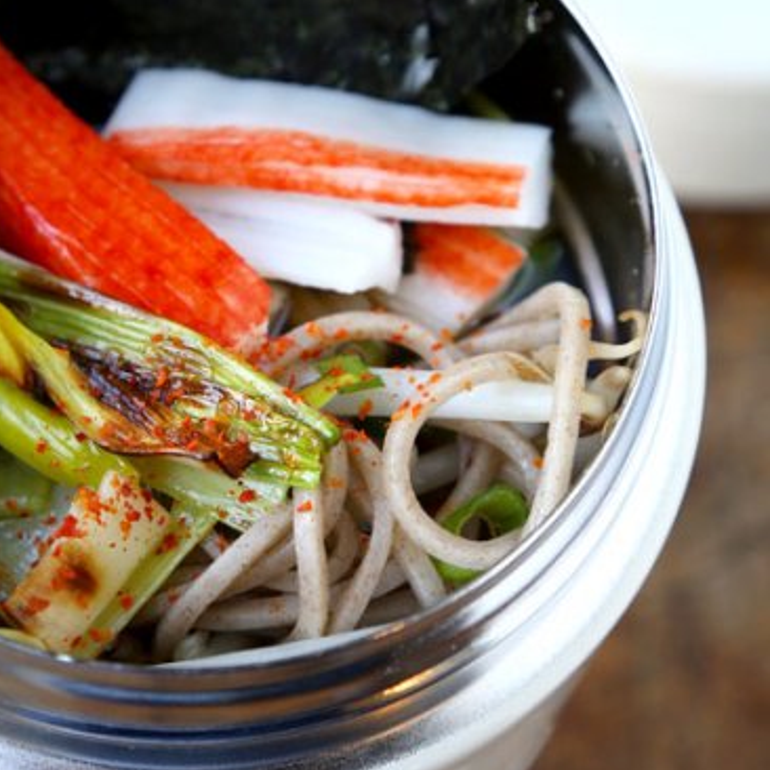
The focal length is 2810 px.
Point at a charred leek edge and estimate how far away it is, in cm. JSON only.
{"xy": [11, 339], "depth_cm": 22.9}
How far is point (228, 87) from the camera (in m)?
0.253
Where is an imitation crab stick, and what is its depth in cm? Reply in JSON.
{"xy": [333, 146], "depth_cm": 24.6}
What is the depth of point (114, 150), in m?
0.248
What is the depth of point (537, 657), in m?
0.227
